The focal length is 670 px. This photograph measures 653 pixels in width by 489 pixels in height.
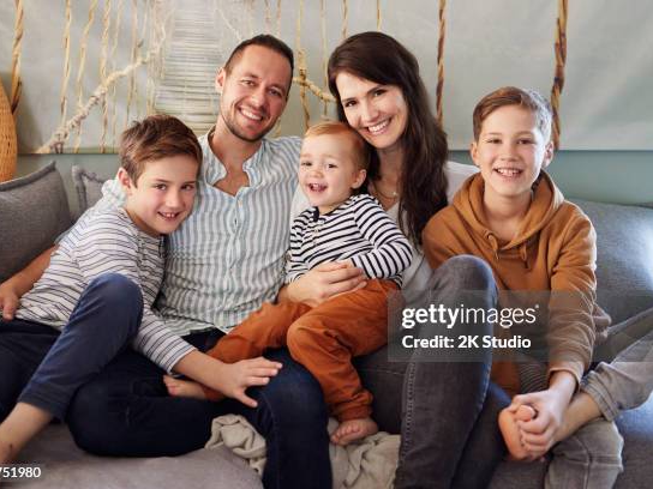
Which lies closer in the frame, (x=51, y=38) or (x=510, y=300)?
(x=510, y=300)

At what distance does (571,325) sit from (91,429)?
0.98 meters

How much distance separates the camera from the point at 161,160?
1.53m

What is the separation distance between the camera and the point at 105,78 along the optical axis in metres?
2.16

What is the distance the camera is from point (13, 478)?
1177mm

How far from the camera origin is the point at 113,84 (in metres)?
2.16

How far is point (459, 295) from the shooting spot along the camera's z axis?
4.16 feet

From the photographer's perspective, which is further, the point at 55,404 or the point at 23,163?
the point at 23,163

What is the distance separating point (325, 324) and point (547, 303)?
19.0 inches

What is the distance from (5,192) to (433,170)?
112cm

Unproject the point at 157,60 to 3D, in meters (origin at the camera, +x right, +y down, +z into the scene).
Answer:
(-0.55, -0.60, 2.16)

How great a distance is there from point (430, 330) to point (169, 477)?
21.8 inches

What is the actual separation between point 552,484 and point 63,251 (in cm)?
120

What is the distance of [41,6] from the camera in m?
2.10

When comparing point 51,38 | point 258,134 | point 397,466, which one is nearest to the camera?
point 397,466

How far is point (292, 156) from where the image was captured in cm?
176

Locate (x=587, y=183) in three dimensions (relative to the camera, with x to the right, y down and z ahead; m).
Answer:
(0.88, -0.20, 2.26)

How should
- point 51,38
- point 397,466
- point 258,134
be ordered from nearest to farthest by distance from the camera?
1. point 397,466
2. point 258,134
3. point 51,38

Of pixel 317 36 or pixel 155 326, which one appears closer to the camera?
pixel 155 326

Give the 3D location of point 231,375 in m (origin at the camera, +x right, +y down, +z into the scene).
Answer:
(-0.20, 0.27, 1.38)

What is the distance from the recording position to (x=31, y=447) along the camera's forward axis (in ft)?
4.23

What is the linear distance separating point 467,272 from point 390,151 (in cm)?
54

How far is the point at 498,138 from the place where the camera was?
1501 mm
